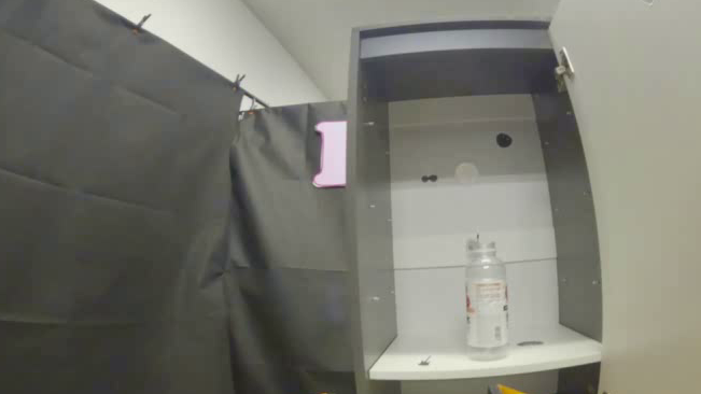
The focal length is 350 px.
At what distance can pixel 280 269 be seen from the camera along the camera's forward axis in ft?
3.98

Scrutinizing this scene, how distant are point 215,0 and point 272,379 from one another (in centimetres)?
248.5

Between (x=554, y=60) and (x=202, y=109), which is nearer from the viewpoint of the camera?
(x=554, y=60)

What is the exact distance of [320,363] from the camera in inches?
42.52

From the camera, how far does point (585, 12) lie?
0.35m

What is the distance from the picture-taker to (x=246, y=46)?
7.332ft

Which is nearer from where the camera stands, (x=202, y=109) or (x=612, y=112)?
(x=612, y=112)

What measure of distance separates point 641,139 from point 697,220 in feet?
0.46

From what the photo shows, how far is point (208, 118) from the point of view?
53.05 inches

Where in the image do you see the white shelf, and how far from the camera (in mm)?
(458, 361), 466 mm

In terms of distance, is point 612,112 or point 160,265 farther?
point 160,265

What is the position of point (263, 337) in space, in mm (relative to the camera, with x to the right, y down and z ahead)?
(-336, 573, 1140)

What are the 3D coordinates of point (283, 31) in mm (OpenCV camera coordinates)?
(-625, -1612, 2635)

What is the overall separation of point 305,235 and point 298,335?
0.42 metres

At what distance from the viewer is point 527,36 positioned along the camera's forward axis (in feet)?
1.73

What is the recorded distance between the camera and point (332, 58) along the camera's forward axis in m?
3.06

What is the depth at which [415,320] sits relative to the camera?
2.356ft

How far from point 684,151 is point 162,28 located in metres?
2.07
